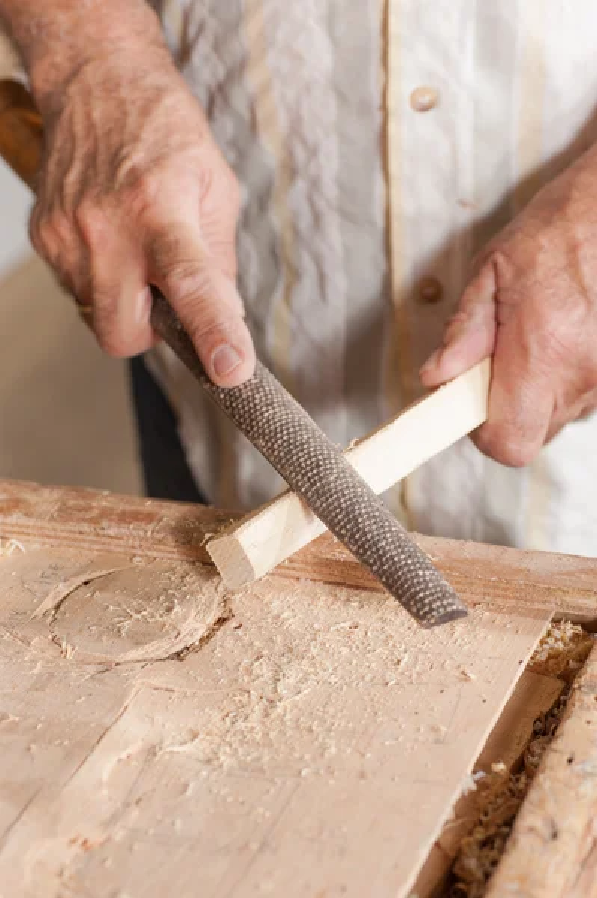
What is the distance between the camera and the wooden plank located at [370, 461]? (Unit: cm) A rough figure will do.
About 70 cm
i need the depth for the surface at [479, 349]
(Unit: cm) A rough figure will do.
About 76 cm
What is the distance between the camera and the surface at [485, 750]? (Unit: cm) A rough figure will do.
About 61 cm
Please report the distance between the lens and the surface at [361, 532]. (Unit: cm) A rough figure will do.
About 66 cm
